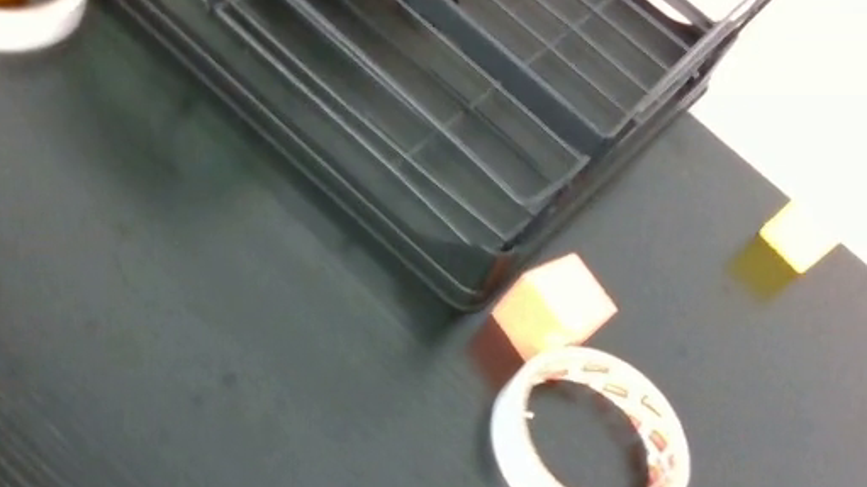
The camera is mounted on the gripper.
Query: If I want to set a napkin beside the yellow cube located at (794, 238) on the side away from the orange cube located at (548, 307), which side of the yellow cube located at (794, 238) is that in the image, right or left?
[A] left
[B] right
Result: [B] right
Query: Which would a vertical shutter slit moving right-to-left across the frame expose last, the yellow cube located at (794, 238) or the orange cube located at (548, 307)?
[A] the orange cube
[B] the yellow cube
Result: [A] the orange cube
